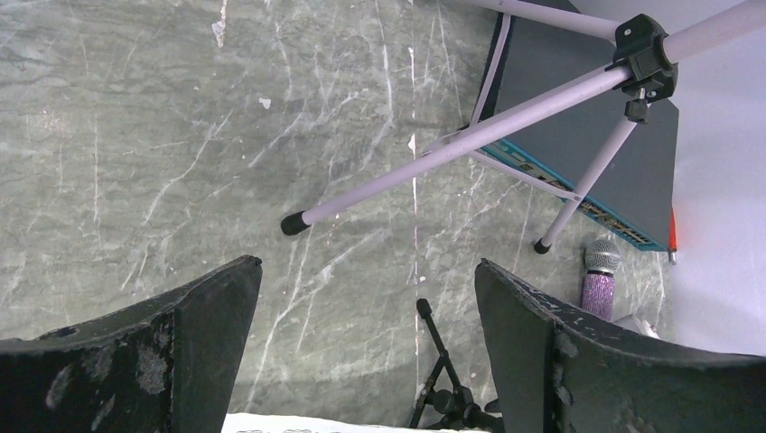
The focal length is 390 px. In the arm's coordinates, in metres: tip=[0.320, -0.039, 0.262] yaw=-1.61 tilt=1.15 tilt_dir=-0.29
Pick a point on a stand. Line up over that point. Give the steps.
Stand: at (453, 403)
Spot straight below the gripper: (242, 280)
Gap right in the image ≈ 0.224 m
Gap up in the image ≈ -0.125 m
Image right, in the arm's axes = (cos(yaw), sin(yaw)) = (cos(-1.61), sin(-1.61)) = (-0.039, -0.999)
Image up, in the arm's axes = (-sin(yaw), cos(yaw)) = (0.999, -0.039)
Move = gap right * image right + gap up * image up = 0.224 * (-0.039, -0.999) + (-0.125) * (0.999, -0.039) = (-0.134, -0.219) m
New position = tip + move = (0.320, -0.039) + (-0.134, -0.219) = (0.186, -0.258) m
Length of the move = sqrt((-0.134)^2 + (-0.219)^2) = 0.257 m
Lined up already (within 0.02 m)? 0.257 >= 0.02, so no
